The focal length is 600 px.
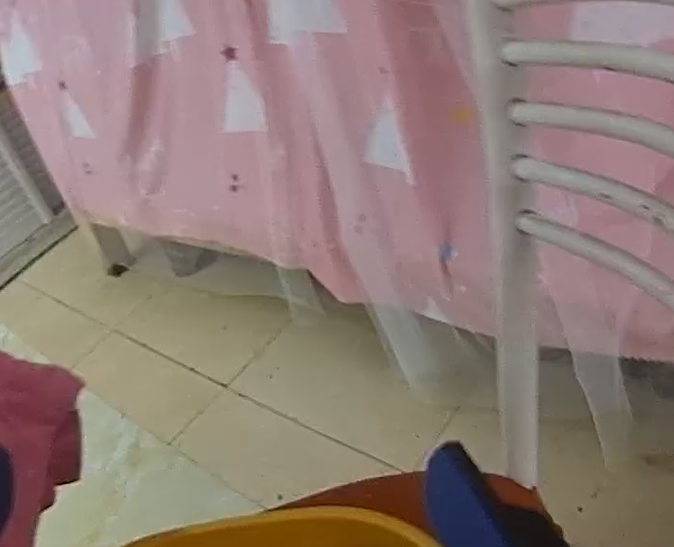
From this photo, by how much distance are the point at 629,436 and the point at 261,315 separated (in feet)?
3.023

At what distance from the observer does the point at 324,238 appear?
3.487 feet

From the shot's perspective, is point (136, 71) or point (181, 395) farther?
point (181, 395)

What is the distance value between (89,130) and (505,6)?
1343 mm

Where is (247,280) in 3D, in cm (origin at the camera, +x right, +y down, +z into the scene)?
(-23.3, 1.8, 154.1)

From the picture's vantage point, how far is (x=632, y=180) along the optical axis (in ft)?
2.389

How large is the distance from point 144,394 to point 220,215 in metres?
0.482

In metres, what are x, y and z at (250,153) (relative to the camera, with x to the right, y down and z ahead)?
(-0.161, -0.233, 1.127)

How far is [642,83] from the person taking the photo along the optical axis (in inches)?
27.41

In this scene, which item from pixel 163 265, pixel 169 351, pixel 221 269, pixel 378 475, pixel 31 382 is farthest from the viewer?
pixel 163 265

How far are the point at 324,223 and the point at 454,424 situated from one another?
44.0 cm

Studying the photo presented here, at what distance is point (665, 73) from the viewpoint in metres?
0.223

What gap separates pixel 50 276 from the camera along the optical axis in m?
2.003

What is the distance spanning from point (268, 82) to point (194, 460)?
76.2 cm

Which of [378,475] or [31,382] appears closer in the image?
[31,382]

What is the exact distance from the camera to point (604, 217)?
0.754m

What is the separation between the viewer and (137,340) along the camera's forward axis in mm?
1541

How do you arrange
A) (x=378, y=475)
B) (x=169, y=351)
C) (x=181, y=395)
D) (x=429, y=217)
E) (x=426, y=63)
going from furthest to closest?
1. (x=169, y=351)
2. (x=181, y=395)
3. (x=378, y=475)
4. (x=429, y=217)
5. (x=426, y=63)

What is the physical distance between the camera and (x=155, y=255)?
1.878 meters

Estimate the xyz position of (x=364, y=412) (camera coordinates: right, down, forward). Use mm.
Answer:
(58, 270, 1154)

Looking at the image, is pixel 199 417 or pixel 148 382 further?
pixel 148 382

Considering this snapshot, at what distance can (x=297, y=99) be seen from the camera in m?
1.002

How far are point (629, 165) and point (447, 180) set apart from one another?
0.899ft
